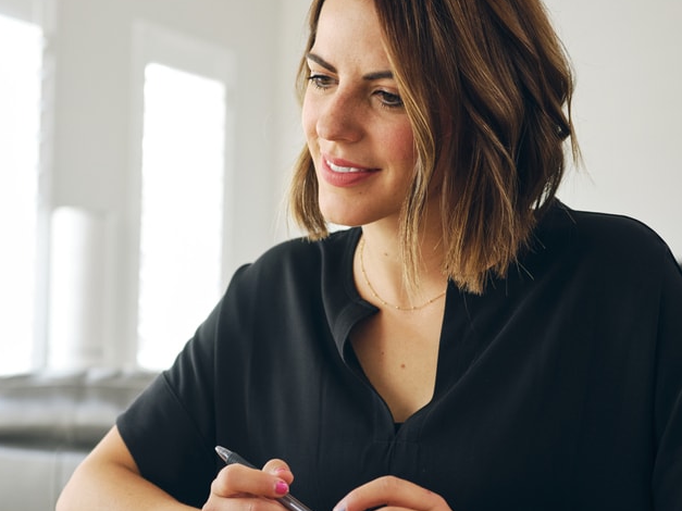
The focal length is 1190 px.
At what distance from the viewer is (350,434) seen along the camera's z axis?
3.81ft

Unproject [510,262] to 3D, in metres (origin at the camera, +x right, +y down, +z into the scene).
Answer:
(0.17, 0.01, 1.18)

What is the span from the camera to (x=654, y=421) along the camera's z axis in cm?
110

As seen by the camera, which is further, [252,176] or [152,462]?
[252,176]

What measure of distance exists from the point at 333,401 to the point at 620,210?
502 centimetres

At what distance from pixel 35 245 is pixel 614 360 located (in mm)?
4150

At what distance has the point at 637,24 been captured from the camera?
594cm

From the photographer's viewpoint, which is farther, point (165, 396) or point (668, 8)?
point (668, 8)

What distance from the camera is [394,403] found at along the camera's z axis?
1182 mm

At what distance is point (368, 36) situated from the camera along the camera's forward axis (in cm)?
117

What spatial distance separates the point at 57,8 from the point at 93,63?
33 centimetres

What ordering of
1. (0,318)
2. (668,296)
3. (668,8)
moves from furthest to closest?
(668,8) → (0,318) → (668,296)

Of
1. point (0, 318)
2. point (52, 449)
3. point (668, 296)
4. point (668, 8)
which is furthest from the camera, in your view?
point (668, 8)

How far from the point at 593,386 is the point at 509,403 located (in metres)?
0.08

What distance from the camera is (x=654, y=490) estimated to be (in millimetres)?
1099

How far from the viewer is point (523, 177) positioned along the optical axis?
1.23 meters

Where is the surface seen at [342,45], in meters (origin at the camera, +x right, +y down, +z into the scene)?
(0.00, -0.21, 1.19)

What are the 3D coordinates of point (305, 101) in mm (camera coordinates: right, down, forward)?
(-39, -168, 1293)

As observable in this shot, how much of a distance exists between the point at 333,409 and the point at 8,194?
389 cm

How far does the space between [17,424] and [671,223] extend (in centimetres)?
422

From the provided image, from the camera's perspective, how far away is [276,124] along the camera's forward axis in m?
6.68

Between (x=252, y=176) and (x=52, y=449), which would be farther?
(x=252, y=176)

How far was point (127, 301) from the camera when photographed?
5562mm
